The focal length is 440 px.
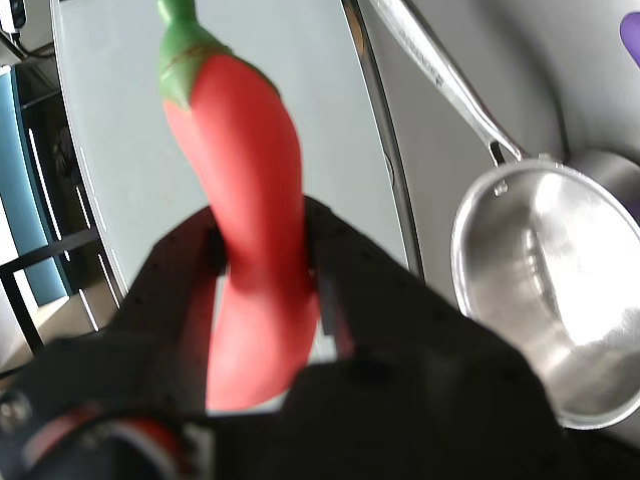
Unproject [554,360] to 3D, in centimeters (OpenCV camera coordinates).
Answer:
(21.8, 11.1, 33.9)

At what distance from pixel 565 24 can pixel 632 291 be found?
229 millimetres

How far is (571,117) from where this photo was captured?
0.976ft

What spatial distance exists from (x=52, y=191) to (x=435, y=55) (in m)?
3.18

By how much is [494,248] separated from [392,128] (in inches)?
9.58

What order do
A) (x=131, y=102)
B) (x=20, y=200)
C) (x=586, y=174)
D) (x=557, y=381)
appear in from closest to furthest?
(x=586, y=174), (x=557, y=381), (x=131, y=102), (x=20, y=200)

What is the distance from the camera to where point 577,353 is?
1.090ft

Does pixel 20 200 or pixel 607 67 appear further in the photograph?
pixel 20 200

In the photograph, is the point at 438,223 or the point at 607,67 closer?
the point at 607,67

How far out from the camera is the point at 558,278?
1.163 ft

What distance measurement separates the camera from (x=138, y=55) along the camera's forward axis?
0.45m

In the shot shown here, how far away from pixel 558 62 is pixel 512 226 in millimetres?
155

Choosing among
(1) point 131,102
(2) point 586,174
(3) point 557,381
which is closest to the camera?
(2) point 586,174

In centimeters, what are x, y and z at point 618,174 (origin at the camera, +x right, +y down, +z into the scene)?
(20.6, -4.6, 23.3)

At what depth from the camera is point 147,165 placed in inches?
19.41

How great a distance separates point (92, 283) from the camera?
2.56 metres

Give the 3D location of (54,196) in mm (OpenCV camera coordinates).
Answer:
(-1961, -329, 2697)

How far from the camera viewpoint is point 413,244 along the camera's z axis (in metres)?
0.59

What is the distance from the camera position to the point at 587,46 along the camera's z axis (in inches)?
9.84

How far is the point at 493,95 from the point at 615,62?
0.499 ft

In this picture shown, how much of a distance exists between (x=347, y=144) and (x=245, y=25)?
0.684 ft

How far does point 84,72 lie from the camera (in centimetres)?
42.2

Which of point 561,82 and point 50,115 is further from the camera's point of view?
point 50,115
